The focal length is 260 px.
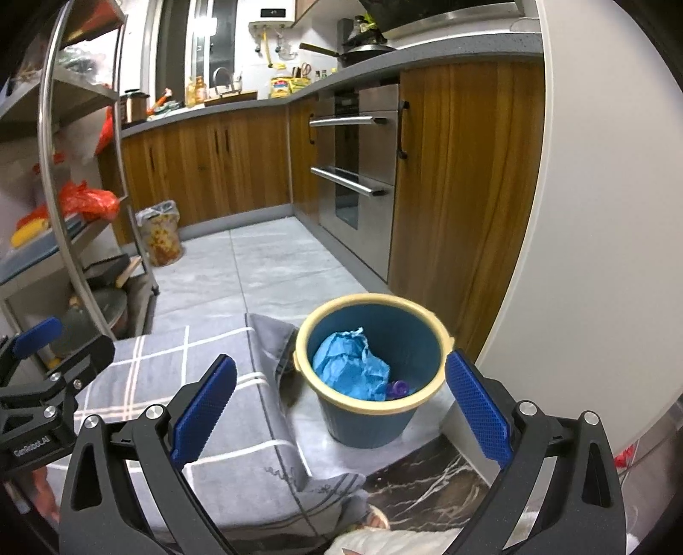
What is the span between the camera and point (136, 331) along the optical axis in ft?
2.059

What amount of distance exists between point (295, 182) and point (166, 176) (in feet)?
2.636

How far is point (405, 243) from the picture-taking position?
27.34 inches

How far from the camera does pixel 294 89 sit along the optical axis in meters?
1.441

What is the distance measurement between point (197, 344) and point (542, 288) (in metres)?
0.575

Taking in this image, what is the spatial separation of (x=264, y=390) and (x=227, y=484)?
0.164m

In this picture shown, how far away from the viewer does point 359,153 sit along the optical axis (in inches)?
30.54

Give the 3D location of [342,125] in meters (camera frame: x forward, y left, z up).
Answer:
(0.818, 0.003, 0.555)

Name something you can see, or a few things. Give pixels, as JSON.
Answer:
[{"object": "white wall", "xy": [598, 214]}]

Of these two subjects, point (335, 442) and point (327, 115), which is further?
point (327, 115)

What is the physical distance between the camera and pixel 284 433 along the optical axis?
1.068 feet

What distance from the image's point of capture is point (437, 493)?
38.8cm

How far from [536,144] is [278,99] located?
4.748 ft

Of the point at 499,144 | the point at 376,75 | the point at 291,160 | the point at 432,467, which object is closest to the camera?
the point at 499,144

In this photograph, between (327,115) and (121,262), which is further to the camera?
(327,115)

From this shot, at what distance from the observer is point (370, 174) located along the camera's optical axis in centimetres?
75.6

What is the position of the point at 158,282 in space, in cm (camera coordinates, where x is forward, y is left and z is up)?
(105.8, 90.0, -0.2)

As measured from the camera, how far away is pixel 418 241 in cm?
64.1
